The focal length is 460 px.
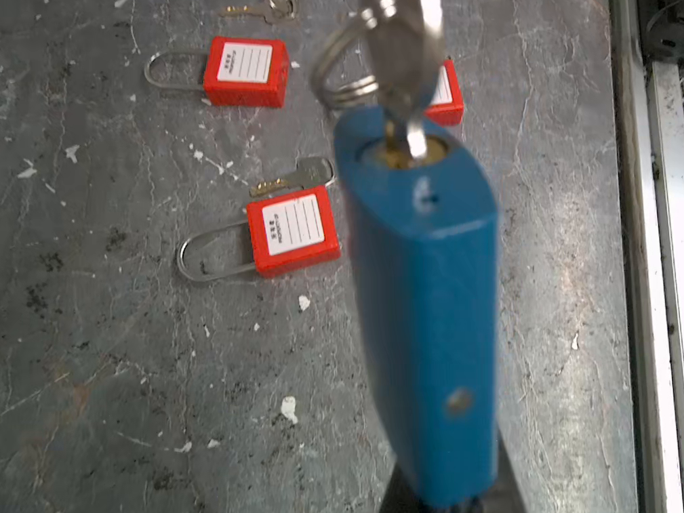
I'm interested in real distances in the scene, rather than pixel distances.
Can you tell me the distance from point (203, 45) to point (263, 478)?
0.849ft

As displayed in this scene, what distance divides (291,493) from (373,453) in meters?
0.043

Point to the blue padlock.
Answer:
(424, 308)

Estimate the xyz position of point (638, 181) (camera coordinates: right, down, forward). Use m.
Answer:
(0.206, -0.047, 0.277)

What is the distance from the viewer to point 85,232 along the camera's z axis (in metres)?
0.307

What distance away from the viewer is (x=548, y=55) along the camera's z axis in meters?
0.307

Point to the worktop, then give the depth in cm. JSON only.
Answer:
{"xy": [550, 251], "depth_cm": 27.2}

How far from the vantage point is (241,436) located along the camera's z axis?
26.9 centimetres

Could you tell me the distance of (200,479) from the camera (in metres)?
0.267

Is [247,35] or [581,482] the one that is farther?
[247,35]

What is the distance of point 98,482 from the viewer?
0.273 m

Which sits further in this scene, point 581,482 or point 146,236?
point 146,236

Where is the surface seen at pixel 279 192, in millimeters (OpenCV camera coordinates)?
(-36, -39, 302)

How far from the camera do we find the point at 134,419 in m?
0.278

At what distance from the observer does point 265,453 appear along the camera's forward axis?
26.5 cm

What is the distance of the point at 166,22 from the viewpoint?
34.3cm

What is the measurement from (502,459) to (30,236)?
0.306 m

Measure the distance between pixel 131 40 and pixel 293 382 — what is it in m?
0.244

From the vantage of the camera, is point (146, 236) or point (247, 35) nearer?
point (146, 236)
